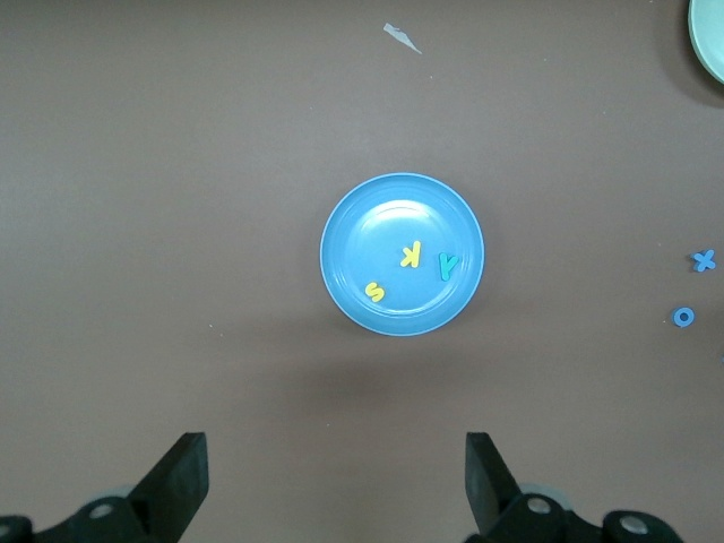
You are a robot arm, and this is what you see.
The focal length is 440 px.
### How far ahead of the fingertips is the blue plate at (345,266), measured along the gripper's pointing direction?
0.385 metres

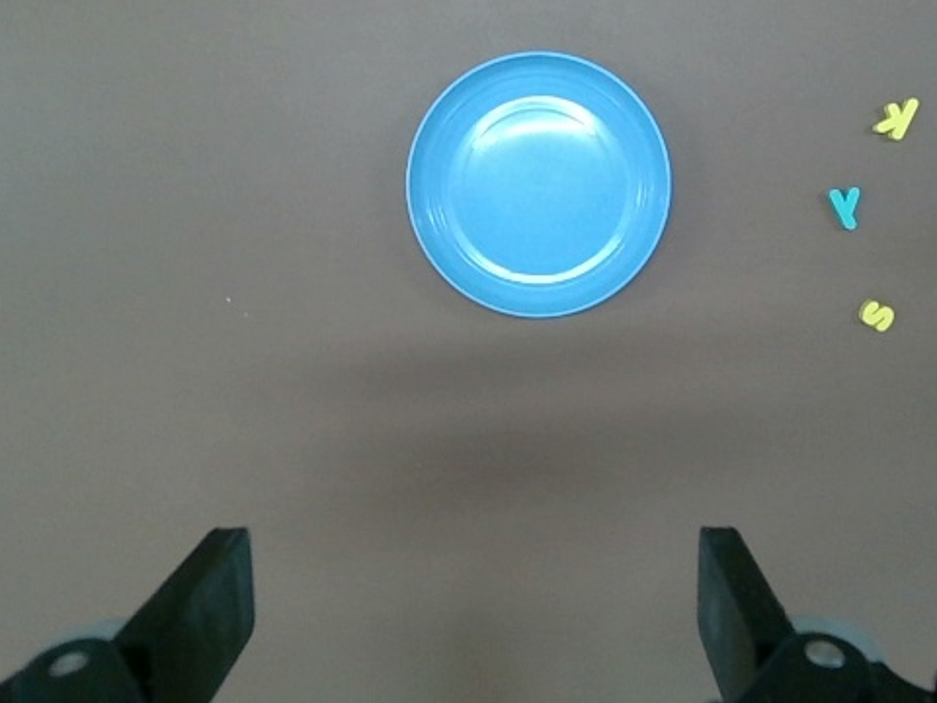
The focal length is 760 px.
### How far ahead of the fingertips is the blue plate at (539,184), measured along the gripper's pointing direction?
0.425 metres

